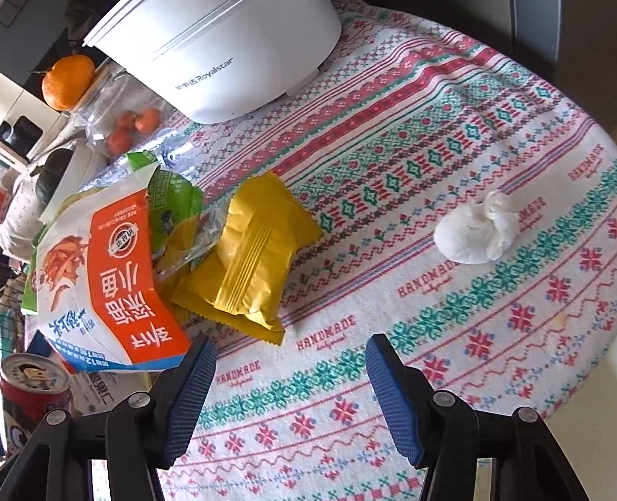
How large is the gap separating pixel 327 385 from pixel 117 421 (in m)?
0.130

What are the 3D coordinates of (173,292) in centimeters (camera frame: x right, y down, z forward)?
(-8.3, 2.6, 17.4)

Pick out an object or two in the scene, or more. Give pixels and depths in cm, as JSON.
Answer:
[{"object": "orange-and-white snack bag", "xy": [111, 281], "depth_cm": 16.2}, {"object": "crumpled white tissue", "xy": [478, 231], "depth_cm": 13.4}, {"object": "yellow snack wrapper", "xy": [250, 261], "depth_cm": 16.2}]

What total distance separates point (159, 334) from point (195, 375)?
99 mm

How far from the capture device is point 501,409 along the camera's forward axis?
11.9cm

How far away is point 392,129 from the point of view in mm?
210

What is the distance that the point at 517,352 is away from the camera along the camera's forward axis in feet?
0.416

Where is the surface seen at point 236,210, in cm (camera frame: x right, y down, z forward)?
(-3.9, -2.2, 16.2)

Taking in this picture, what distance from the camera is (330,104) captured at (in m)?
0.245

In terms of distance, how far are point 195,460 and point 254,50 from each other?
0.334 metres

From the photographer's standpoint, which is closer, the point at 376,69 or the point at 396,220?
the point at 396,220

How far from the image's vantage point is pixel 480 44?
0.206 meters

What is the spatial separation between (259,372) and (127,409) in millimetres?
131

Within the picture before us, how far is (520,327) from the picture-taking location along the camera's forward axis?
13.1 centimetres

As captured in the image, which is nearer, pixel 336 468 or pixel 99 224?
pixel 336 468

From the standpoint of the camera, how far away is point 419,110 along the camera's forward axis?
205mm

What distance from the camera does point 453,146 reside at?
184 mm

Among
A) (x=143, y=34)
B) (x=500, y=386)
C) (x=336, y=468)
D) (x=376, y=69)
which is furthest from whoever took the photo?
(x=376, y=69)
